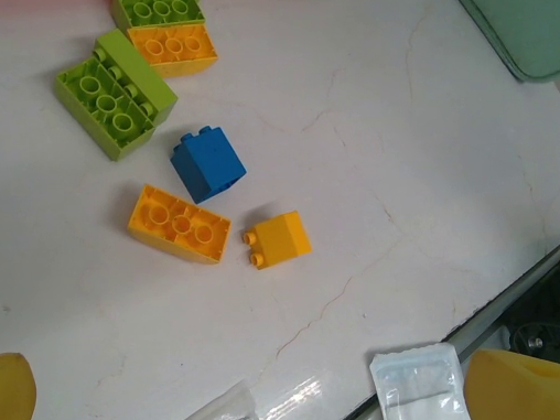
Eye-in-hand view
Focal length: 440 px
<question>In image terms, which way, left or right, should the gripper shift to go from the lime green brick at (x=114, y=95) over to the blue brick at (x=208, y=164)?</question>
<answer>right</answer>
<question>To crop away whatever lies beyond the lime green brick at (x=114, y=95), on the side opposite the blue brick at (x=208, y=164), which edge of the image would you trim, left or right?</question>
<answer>left</answer>
